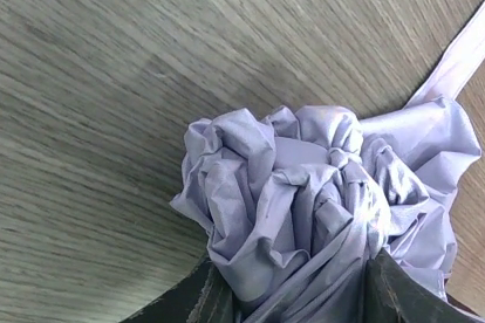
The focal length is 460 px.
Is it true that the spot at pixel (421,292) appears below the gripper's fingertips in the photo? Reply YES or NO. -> YES
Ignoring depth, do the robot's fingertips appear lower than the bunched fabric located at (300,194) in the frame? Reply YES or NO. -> YES
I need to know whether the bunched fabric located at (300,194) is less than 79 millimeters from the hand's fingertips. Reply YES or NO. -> YES
